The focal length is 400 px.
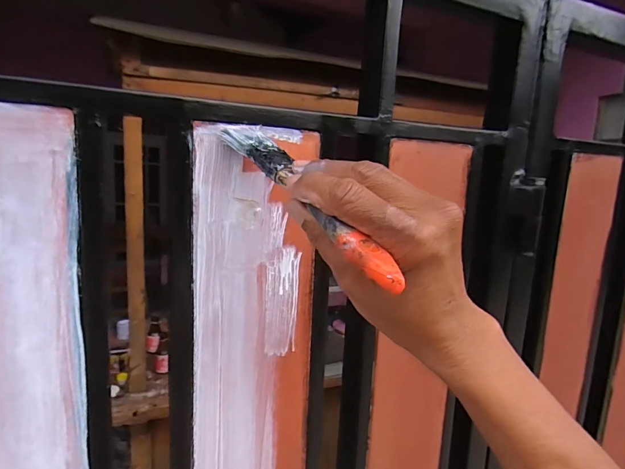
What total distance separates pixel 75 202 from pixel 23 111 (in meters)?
0.059

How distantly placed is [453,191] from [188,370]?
11.28 inches

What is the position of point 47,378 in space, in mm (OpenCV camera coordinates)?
(-175, 95, 259)

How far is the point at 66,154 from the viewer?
24.4cm

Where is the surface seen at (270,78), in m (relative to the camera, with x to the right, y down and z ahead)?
(-0.133, -0.493, 1.256)

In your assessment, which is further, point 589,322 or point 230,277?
point 589,322

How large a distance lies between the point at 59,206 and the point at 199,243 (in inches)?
3.56

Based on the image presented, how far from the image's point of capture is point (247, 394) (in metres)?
0.326

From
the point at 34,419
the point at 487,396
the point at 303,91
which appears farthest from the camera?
the point at 303,91

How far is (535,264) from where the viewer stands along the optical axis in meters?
0.463

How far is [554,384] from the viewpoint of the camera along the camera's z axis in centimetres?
55.9

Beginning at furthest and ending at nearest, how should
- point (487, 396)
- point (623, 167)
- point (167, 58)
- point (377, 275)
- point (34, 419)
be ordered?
1. point (167, 58)
2. point (623, 167)
3. point (34, 419)
4. point (487, 396)
5. point (377, 275)

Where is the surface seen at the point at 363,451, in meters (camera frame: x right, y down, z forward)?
(0.050, 0.214, 0.395)

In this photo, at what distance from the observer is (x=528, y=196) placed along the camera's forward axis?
0.412 meters

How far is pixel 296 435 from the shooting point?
1.160 feet

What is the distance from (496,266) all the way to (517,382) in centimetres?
25.1

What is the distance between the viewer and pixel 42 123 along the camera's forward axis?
236mm

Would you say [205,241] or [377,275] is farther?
[205,241]

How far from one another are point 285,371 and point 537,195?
0.304 metres

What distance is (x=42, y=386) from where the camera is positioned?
0.848ft

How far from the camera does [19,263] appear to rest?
9.56 inches

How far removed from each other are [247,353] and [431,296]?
0.590 feet

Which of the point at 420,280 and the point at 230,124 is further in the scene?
the point at 230,124
